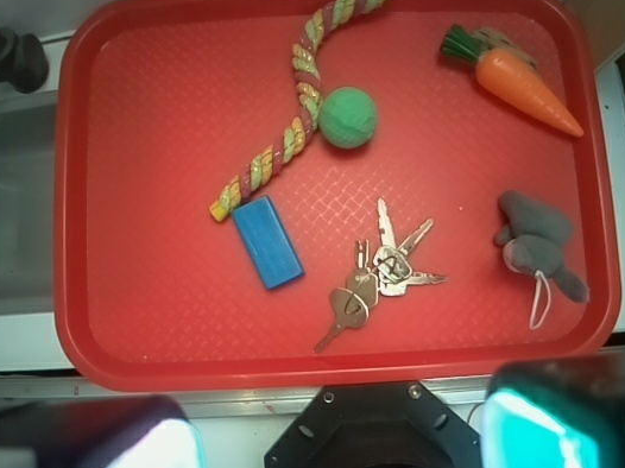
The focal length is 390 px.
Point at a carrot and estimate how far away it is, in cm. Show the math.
Location: (503, 74)
Endpoints: (504, 100), (528, 64)
Size in the image = √((528 − 504)² + (100 − 64)²) = 43 px
Physical size ≈ 3.3 cm
Depth = focal length × physical size ÷ size in the image = 390 × 3.3 ÷ 43 = 29.9 cm
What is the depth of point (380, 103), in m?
0.324
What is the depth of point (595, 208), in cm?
30.7
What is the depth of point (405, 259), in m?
0.314
